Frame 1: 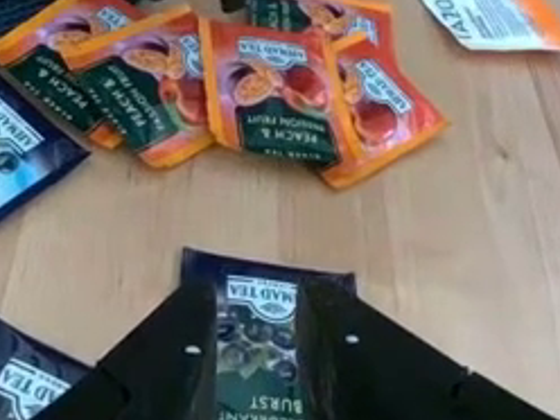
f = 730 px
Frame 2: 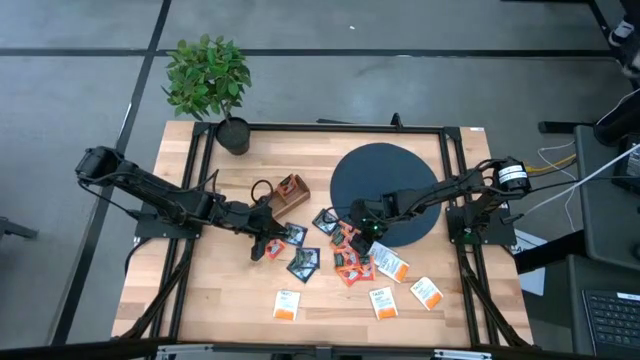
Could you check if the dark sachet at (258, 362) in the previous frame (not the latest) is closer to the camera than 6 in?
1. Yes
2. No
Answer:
2
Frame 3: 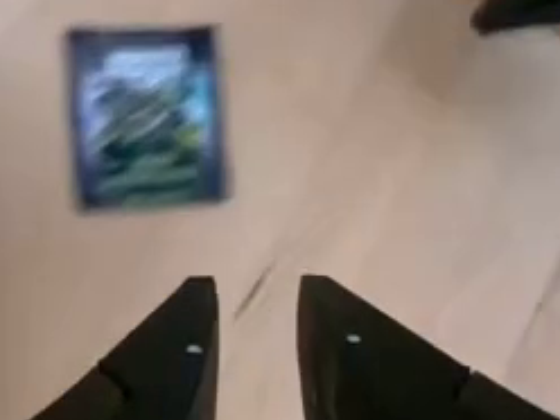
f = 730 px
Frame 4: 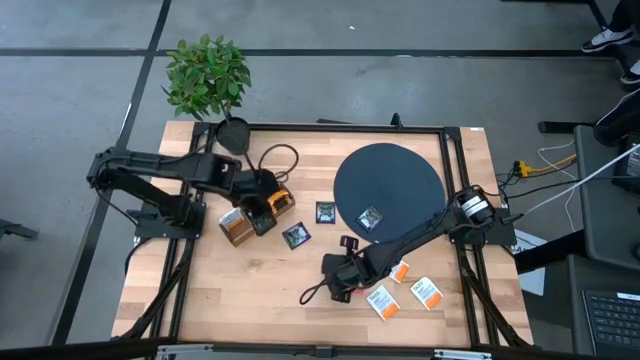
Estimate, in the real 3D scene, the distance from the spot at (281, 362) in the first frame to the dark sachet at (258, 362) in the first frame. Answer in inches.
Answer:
0.3 in
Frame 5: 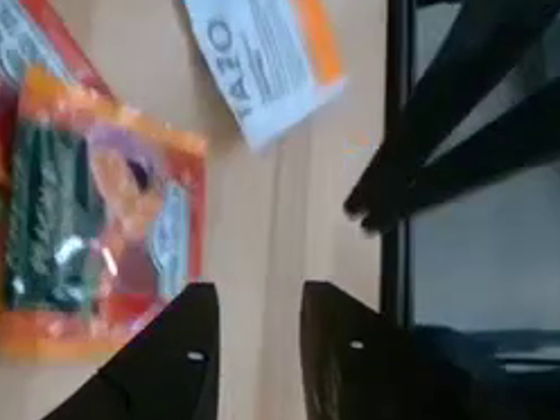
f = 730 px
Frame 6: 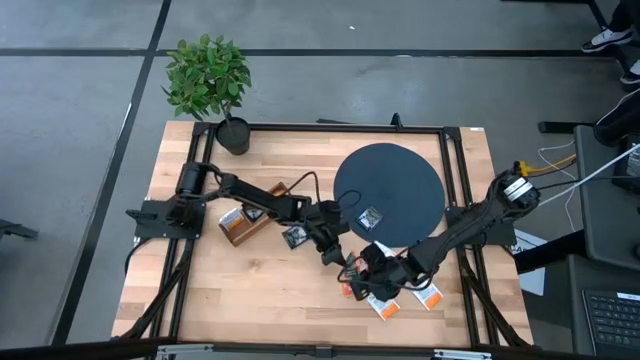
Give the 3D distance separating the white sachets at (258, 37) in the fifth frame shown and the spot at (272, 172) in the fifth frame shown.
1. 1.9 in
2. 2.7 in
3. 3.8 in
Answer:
1
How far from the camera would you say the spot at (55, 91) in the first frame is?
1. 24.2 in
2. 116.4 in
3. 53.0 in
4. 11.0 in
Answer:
4
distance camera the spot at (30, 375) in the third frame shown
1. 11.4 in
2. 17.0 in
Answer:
1
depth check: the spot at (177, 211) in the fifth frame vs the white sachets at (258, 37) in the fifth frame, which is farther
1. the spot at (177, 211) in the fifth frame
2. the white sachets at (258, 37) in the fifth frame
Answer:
2
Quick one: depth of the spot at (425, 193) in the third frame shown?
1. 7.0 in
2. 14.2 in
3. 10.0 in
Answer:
2
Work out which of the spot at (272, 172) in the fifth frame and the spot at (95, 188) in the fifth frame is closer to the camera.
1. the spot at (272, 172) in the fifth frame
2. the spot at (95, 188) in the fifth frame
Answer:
2
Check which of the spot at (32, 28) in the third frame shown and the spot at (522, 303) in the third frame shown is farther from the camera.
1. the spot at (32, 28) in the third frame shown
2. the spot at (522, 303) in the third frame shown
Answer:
2
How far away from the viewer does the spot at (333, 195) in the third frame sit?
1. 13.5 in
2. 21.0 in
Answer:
1
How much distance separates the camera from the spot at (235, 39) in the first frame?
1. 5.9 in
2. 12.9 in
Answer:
2
